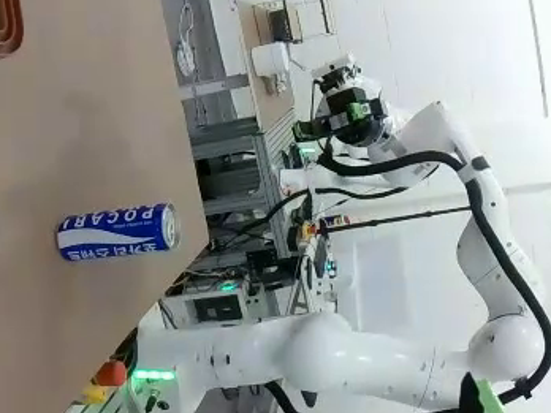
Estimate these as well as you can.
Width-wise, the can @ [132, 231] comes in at five centimetres.
